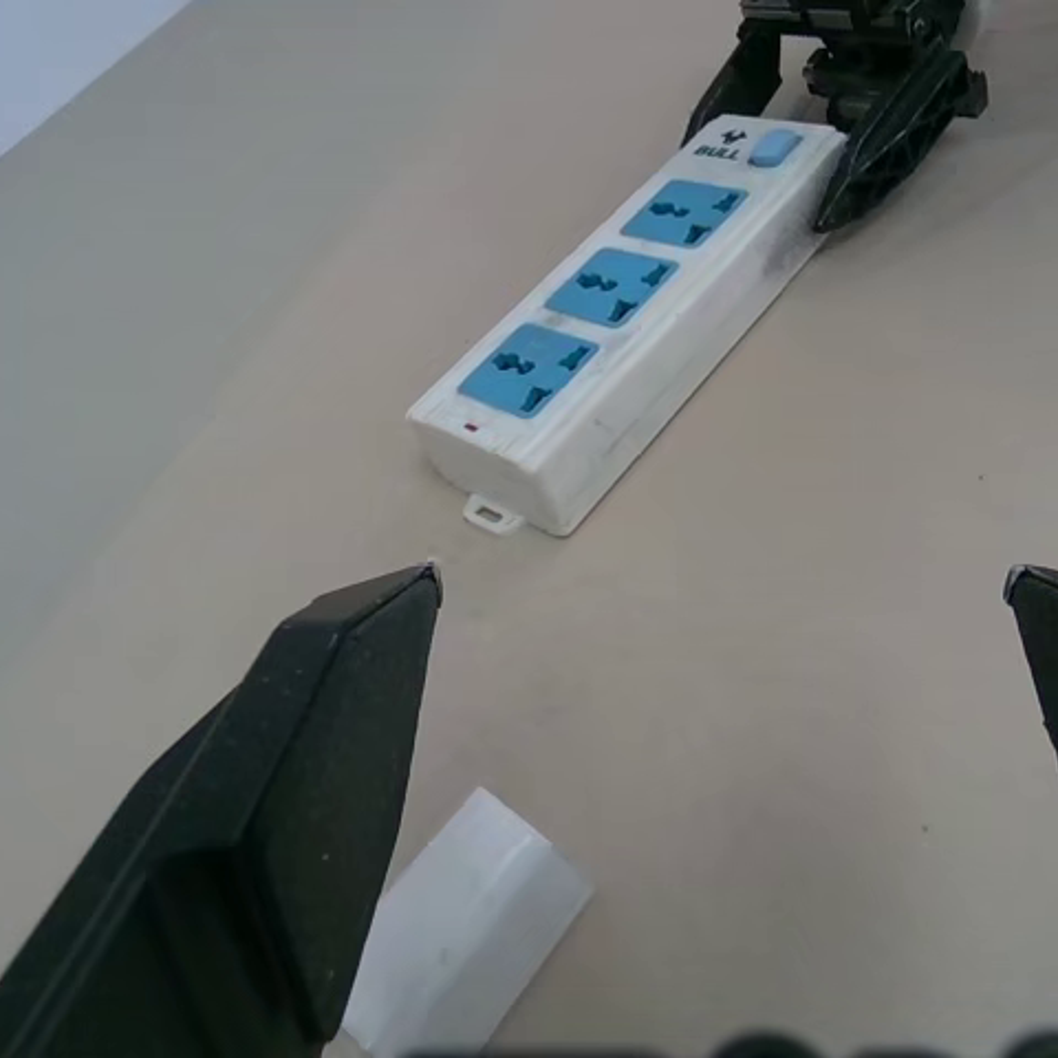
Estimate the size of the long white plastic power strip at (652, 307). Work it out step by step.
Actual size: about 17.4 cm
Endpoints: (467, 493), (832, 128)
Size in pixels = sqrt((832 - 467)^2 + (493 - 128)^2) = 516 px
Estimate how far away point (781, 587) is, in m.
0.232
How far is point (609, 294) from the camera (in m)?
0.275
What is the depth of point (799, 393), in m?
0.273
